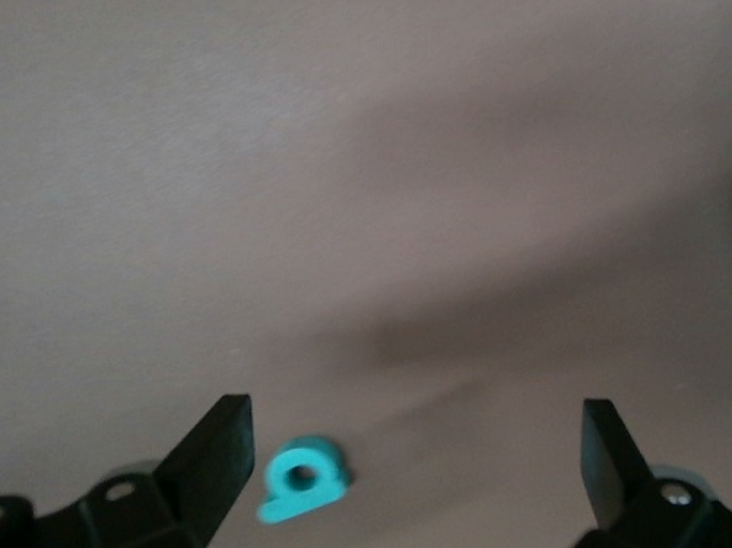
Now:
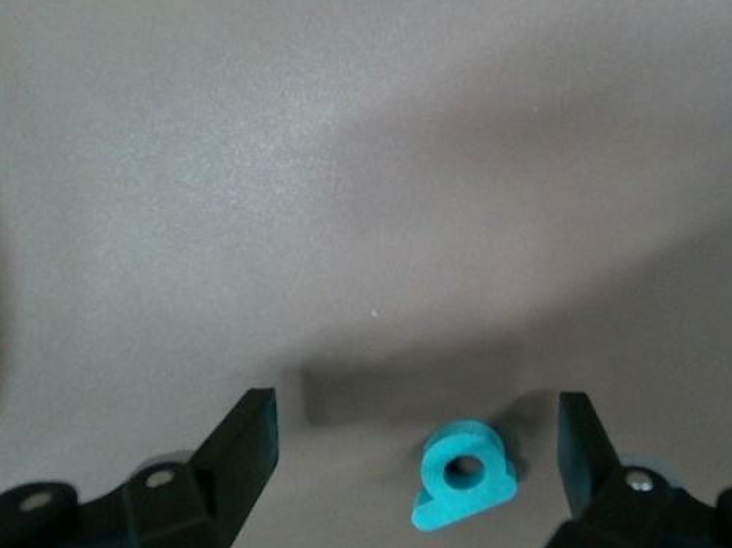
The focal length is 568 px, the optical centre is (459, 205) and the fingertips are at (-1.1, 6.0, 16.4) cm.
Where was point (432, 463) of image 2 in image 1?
[276, 470]
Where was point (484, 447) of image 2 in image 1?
[319, 459]
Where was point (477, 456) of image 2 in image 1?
[312, 466]
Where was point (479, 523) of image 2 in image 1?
[311, 518]
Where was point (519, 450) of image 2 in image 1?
[349, 461]
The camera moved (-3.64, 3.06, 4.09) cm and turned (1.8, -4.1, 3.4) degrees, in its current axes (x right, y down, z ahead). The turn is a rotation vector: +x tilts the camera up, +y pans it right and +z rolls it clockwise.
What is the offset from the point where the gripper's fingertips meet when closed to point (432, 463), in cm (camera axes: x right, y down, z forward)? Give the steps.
Same point in image 1: (276, 470)
Lens distortion: small
Without the rotation = (276, 470) rotated by (-1.8, 4.1, -3.4) degrees = (334, 496)
Disparity in x = 334 − 432 = -98 px
Pixels from centre = 334 − 459 = -125 px
Depth = (focal length × move right − pixels from centre × move ahead) / disparity = (568 × (-3.64) − (-125) × 4.09) / (-98) = (-2067.52 − (-511.25)) / (-98) = -1556.27 / (-98) = 15.9 cm
Right of the camera = (x − centre x) × depth / focal length = (432 − 459) × 15.9 / 568 = -0.8 cm
Down from the camera = (y − centre y) × depth / focal length = (463 − 205) × 15.9 / 568 = 7.2 cm
Offset = (right, down, depth) − fingertips = (-0.8, 7.2, 15.9) − (-1.1, 6.0, 16.4) = (0.3, 1.2, -0.5) cm
Is that point where the fingertips would close? maybe
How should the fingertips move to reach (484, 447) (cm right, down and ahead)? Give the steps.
Same point in image 1: (319, 459)
Lens distortion: small
Without the rotation = (319, 459) rotated by (-1.8, 4.1, -3.4) degrees = (375, 484)
Disparity in x = 375 − 484 = -109 px
Pixels from centre = 375 − 459 = -84 px
Depth = (focal length × move right − pixels from centre × move ahead) / disparity = (568 × (-3.64) − (-84) × 4.09) / (-109) = (-2067.52 − (-343.56)) / (-109) = -1723.96 / (-109) = 15.8 cm
Right of the camera = (x − centre x) × depth / focal length = (484 − 459) × 15.8 / 568 = 0.7 cm
Down from the camera = (y − centre y) × depth / focal length = (447 − 205) × 15.8 / 568 = 6.7 cm
Offset = (right, down, depth) − fingertips = (0.7, 6.7, 15.8) − (-1.1, 6.0, 16.4) = (1.8, 0.7, -0.6) cm
Is that point where the fingertips would close? yes
